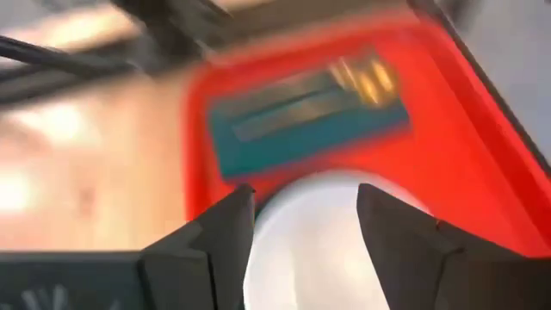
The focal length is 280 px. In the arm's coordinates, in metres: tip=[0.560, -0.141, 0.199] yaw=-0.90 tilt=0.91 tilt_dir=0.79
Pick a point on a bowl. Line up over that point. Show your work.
Bowl: at (311, 241)
Going straight down, the gripper lands at: (312, 270)
Error right in the image ≈ 0.001 m
Error up in the image ≈ 0.022 m
Image right, in the arm's axes = (cos(yaw), sin(yaw)) = (cos(-0.90), sin(-0.90)) = (0.622, -0.783)
Image up, in the arm's axes = (-sin(yaw), cos(yaw)) = (0.783, 0.622)
Move = error right × image right + error up × image up = 0.001 × (0.622, -0.783) + 0.022 × (0.783, 0.622) = (0.018, 0.013) m
Goal = tip + move = (0.560, -0.141) + (0.018, 0.013) = (0.578, -0.128) m
Length of the move = √(0.018² + 0.013²) = 0.022 m
Lined up already (within 0.02 m)? 0.022 ≥ 0.02, so no
